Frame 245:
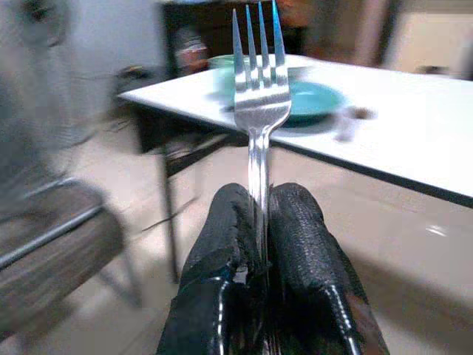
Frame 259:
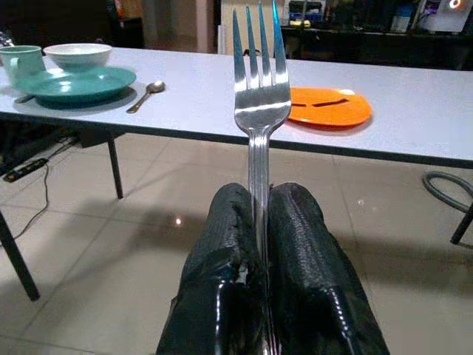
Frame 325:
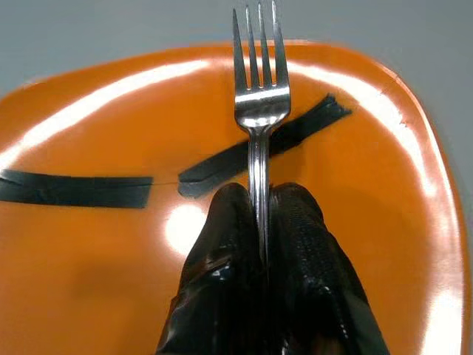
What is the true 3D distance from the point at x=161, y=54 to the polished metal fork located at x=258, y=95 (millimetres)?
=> 74 millimeters
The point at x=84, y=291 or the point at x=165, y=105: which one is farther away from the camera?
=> The point at x=165, y=105
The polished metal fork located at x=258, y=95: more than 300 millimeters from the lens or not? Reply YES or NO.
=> NO
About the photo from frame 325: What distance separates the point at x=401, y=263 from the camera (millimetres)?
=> 109 millimeters
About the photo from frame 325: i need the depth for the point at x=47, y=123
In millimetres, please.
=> 154 millimeters
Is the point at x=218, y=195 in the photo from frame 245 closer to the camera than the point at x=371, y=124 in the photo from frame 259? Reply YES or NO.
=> YES
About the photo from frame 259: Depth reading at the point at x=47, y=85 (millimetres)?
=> 609 millimeters
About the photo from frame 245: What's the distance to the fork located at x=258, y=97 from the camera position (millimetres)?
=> 123 millimeters
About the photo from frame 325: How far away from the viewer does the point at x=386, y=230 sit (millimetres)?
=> 116 millimeters
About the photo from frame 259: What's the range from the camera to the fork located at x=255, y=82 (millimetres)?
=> 127 millimeters
